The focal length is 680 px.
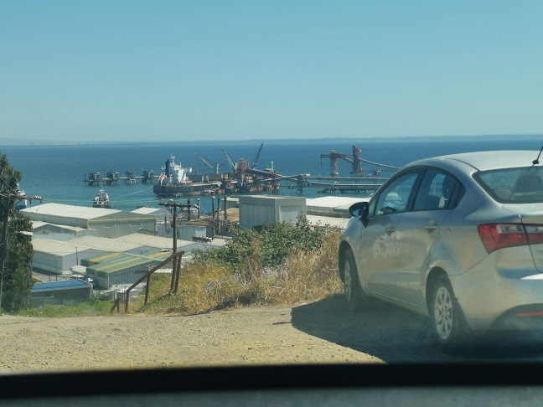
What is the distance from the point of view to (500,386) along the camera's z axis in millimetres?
4809

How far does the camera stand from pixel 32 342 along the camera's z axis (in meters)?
6.58

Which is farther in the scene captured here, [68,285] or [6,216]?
[68,285]

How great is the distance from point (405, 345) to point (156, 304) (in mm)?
6156

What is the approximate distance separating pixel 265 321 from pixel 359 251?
1.32m

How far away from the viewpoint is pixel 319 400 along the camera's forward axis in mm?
4582

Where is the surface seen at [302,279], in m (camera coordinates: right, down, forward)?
(0.42, 1.05, 9.30)

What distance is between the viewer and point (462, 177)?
5277mm

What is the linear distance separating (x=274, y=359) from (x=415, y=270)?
4.56ft

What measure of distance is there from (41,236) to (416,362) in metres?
48.9

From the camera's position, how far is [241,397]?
4754 millimetres

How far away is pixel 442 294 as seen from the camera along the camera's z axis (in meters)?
5.24

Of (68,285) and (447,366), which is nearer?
(447,366)

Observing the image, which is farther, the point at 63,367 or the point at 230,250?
the point at 230,250

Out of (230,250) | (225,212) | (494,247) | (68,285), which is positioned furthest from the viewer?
(225,212)

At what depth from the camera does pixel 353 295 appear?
7.31 m

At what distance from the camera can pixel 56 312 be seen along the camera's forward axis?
14297mm

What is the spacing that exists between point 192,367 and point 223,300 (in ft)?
11.2

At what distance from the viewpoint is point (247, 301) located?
347 inches

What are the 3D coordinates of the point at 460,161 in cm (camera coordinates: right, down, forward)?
(158, -35, 564)

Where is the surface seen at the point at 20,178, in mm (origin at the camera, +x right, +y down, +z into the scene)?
(-10890, -1073, 29297)

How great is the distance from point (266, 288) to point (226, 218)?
4678 cm

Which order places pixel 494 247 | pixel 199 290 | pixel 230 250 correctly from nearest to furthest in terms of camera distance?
pixel 494 247
pixel 199 290
pixel 230 250
